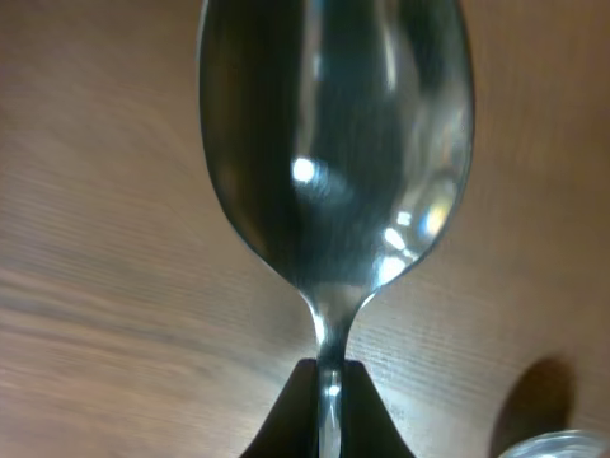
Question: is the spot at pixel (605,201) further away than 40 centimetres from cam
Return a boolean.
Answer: False

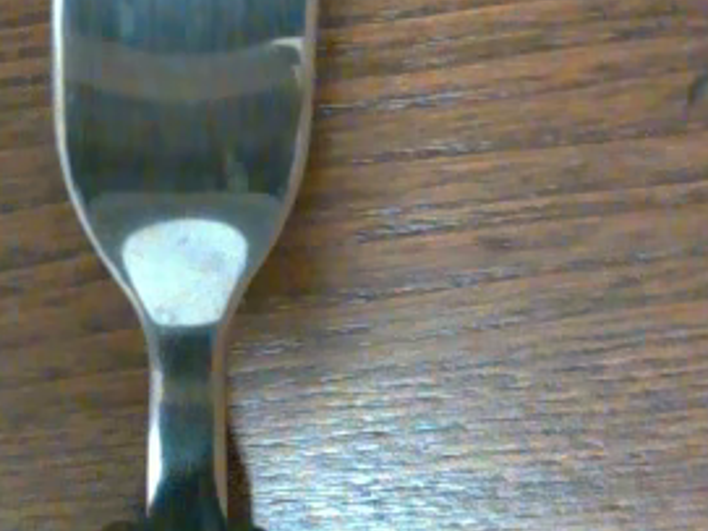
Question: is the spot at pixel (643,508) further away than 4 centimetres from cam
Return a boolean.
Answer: True

